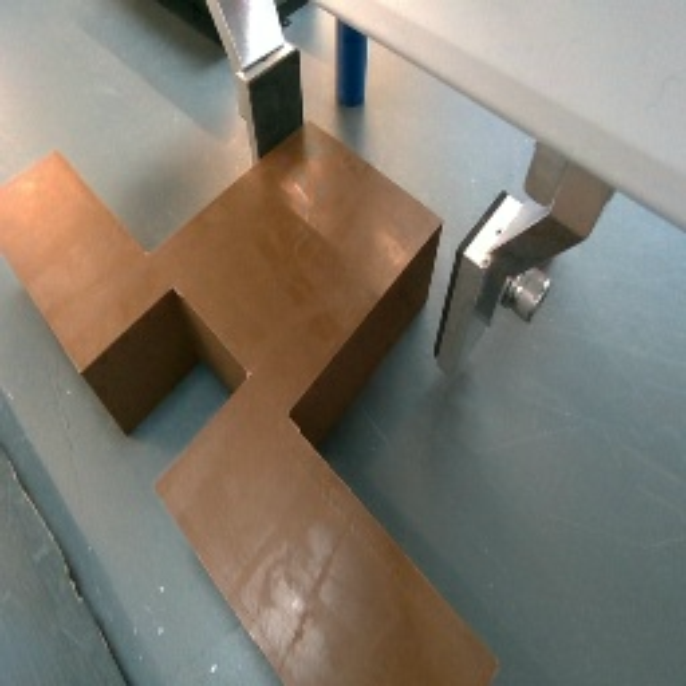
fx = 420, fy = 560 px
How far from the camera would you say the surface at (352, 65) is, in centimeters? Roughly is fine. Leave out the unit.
20
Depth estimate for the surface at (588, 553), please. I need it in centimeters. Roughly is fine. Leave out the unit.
12
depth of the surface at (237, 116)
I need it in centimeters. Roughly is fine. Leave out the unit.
21
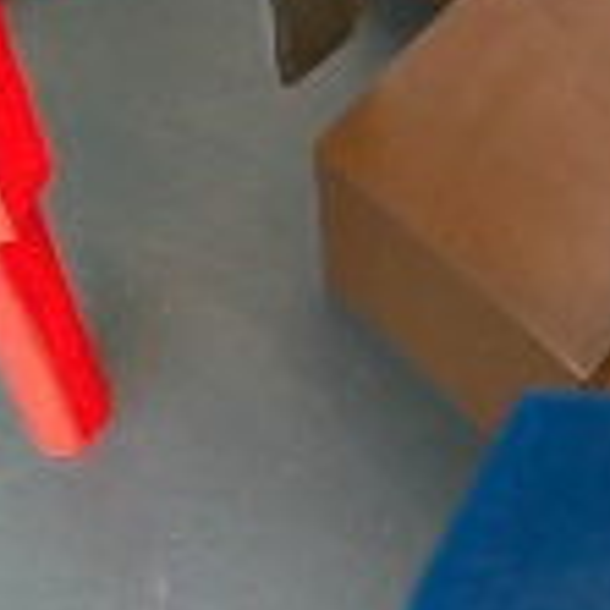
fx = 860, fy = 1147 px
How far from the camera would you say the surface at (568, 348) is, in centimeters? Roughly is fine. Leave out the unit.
13
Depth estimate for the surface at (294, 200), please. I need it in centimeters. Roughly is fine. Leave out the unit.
19
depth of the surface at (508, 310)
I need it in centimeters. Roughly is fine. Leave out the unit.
14
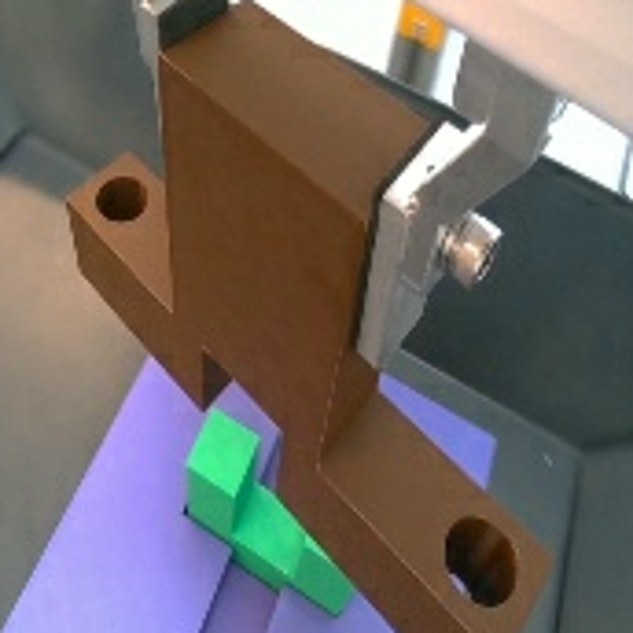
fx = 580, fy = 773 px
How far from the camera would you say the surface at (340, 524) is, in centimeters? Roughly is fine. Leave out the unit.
16
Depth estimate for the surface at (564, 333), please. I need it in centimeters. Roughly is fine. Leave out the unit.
43
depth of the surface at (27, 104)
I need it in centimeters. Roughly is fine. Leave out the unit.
51
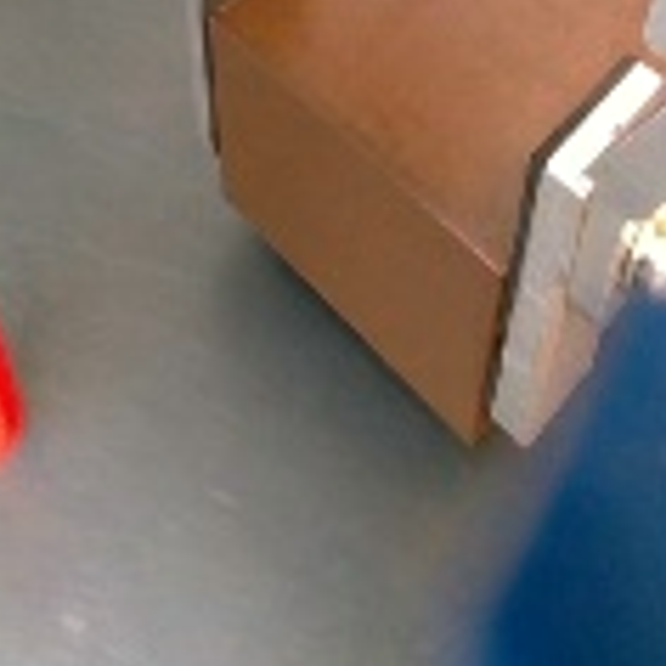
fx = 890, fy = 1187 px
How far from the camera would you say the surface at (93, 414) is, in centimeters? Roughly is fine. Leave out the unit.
15
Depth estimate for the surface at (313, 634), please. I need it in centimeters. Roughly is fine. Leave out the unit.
13
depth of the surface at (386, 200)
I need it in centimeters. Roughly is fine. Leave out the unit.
14
